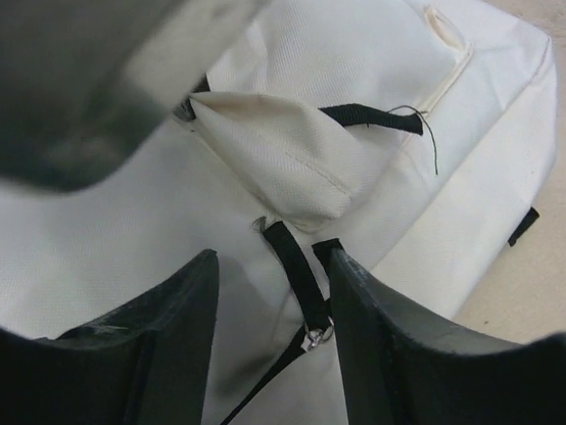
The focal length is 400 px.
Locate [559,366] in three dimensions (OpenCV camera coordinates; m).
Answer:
(0.023, 0.013, 0.033)

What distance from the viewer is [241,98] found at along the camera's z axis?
156 millimetres

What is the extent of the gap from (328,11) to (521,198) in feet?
0.458

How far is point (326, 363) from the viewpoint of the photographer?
0.553 feet

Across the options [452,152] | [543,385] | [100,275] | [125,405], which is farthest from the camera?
[452,152]

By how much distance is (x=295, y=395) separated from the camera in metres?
0.164

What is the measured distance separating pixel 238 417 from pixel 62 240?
0.321 ft

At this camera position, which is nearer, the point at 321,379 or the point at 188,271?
the point at 188,271

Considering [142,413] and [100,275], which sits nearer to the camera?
[142,413]

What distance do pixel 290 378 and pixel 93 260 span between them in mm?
92

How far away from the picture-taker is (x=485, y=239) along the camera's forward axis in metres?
0.202

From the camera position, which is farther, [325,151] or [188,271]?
[325,151]

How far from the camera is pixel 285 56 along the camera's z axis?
0.187 meters

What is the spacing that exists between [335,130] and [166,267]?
8.6cm

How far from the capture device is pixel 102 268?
154mm

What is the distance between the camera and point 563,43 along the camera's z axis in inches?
12.35

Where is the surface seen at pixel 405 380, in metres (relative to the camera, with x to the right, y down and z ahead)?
(0.019, 0.026, 0.062)

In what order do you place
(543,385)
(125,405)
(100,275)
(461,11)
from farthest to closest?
(461,11) > (100,275) > (125,405) > (543,385)

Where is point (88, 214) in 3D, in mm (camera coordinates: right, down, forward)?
(-79, 1, 160)

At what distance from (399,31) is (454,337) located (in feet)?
0.607

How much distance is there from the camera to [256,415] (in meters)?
0.159

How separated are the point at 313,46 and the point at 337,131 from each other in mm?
57

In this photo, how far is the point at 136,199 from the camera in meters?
0.165
